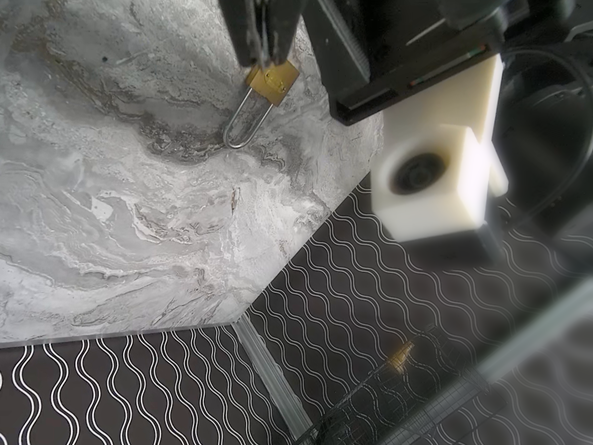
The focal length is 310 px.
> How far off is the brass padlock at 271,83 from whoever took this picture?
35.6 cm or so.
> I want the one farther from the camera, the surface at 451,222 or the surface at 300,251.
The surface at 300,251 is more distant.
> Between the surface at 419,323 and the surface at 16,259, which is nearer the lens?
It's the surface at 16,259.
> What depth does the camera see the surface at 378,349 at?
About 68.6 cm.
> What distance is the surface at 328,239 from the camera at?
Close to 78.1 cm.
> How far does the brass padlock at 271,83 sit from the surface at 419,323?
Around 52.8 cm.
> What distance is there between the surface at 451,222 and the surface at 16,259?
Close to 40.4 cm.
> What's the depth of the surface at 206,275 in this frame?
Around 55.7 cm.
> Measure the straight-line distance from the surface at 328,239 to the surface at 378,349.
Close to 25.3 cm.
